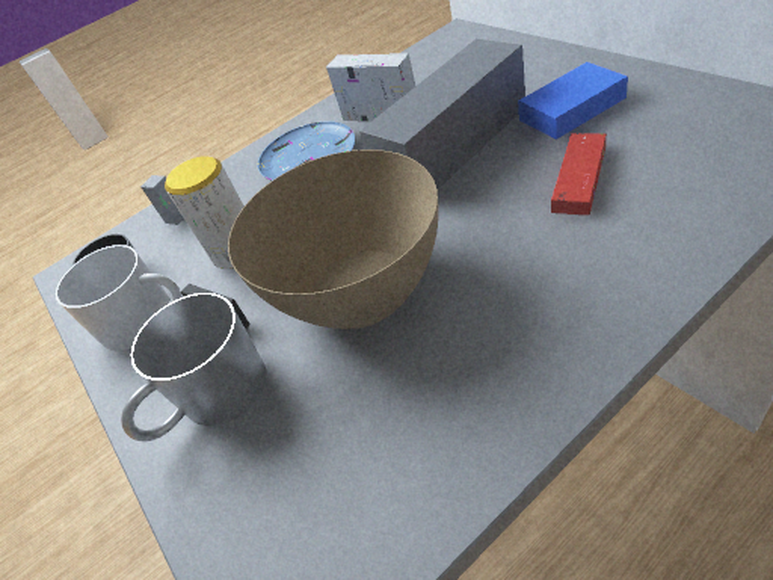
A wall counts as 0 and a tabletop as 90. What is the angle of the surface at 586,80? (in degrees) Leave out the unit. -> 90
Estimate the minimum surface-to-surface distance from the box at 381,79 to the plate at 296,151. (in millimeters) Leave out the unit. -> 20
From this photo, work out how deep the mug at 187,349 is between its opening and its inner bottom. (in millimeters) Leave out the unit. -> 81
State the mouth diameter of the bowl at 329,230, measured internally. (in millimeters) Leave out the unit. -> 200
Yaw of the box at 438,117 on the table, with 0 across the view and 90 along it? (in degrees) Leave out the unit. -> 48
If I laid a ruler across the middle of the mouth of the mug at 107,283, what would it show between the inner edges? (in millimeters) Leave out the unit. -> 88
